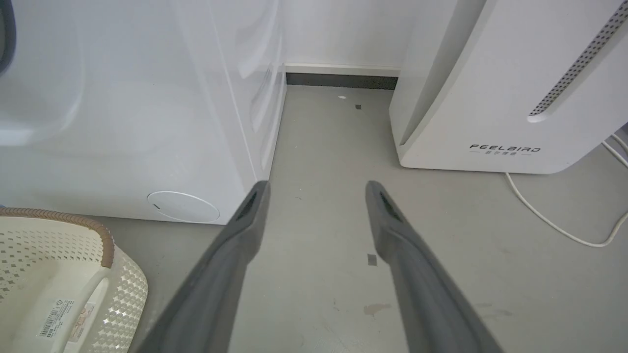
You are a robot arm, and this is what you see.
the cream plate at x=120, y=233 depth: Cream plate not visible.
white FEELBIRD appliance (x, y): x=490, y=98
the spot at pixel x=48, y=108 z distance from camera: 260 mm.
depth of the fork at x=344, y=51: No fork in this image.
